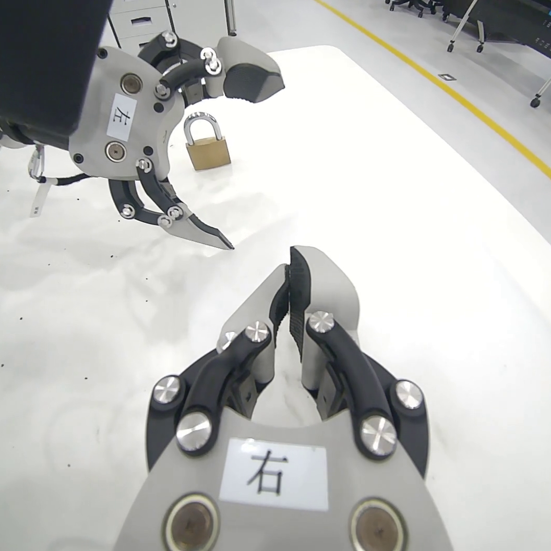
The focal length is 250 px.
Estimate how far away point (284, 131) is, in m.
0.327
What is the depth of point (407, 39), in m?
2.441
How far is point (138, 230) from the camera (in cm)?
25.1
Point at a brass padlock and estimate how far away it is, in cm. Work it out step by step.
Pixel: (207, 152)
Edges: (186, 145), (222, 135)
Size in pixels = √((222 - 186)² + (145 - 135)²) = 37 px
Physical size ≈ 4.1 cm
Depth = focal length · physical size / size in pixels = 250 · 4.1 / 37 = 27.7 cm
